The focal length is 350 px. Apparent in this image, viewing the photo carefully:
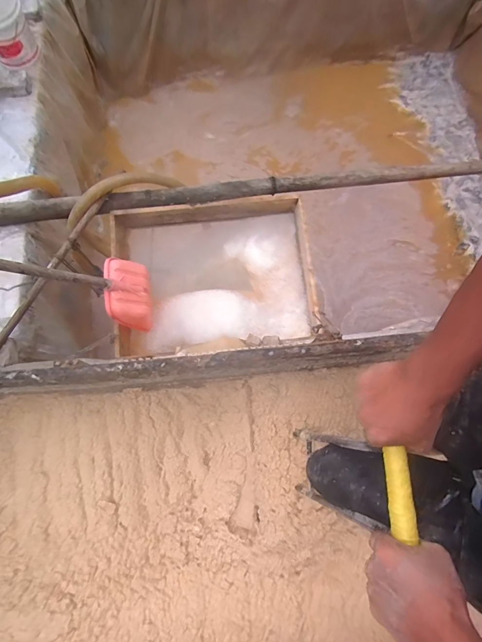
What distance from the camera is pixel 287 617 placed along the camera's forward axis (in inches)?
40.03

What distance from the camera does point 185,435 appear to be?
1.197 meters

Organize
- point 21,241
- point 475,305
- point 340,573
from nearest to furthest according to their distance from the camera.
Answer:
1. point 475,305
2. point 340,573
3. point 21,241

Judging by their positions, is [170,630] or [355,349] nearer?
[355,349]

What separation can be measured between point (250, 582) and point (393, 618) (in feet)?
2.721

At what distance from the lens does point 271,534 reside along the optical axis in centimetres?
100.4

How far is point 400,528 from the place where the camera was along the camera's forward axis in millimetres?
386

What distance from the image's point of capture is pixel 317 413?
108.0 centimetres

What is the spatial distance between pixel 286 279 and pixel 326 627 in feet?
4.325

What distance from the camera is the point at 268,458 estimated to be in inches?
41.92

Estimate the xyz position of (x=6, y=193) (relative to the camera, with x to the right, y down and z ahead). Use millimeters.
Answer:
(-1155, -630, 1706)

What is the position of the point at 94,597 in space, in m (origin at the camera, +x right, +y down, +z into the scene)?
(-0.440, 0.829, 1.039)

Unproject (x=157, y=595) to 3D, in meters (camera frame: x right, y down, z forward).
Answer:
(-0.250, 0.829, 1.045)

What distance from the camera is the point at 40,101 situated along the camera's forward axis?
7.217 ft

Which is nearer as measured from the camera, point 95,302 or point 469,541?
point 469,541

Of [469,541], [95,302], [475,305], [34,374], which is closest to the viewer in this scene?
[475,305]

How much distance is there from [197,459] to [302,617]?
54.0cm

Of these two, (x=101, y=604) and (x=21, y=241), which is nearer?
(x=101, y=604)

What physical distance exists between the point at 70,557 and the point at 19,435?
0.423m

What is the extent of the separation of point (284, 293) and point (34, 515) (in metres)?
1.309

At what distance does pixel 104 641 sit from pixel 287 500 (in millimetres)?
676

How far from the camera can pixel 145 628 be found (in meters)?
1.018

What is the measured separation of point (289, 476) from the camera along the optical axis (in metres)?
1.035
